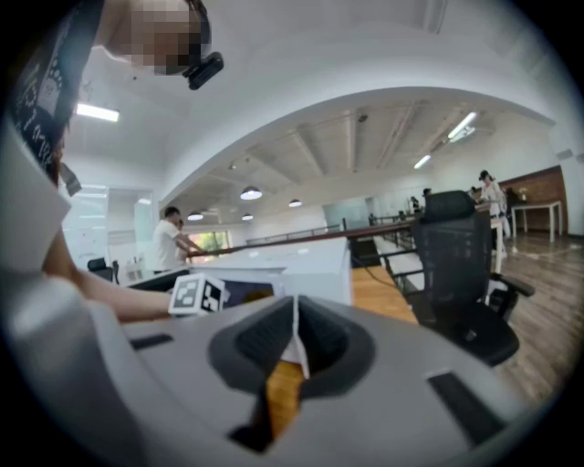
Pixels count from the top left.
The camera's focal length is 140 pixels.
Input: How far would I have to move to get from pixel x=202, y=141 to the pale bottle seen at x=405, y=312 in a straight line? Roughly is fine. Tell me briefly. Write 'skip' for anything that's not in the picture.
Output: skip
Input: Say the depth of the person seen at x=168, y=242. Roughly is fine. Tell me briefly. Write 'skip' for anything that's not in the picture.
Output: In camera coordinates, the person seen at x=168, y=242 has a depth of 1.3m.
